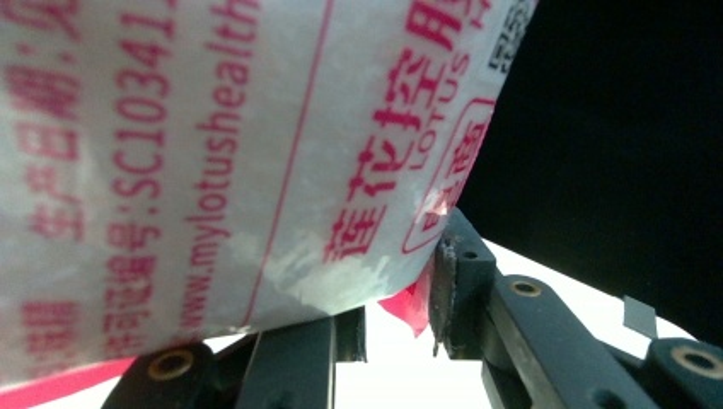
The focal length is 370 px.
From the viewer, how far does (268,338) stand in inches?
2.41

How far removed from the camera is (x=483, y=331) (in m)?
0.079

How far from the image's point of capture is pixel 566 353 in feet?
0.186

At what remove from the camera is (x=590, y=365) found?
5.4 cm

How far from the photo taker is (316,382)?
2.09 inches

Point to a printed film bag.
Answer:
[214,154]

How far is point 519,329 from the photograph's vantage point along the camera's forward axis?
2.47 inches

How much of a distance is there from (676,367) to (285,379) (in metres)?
0.058

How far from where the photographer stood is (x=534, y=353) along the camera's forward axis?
57 mm

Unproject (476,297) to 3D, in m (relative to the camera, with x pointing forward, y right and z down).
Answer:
(0.078, 0.024, 0.020)

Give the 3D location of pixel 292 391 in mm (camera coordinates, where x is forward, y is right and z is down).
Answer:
(52, -10, 26)

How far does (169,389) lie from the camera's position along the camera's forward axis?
0.055 metres
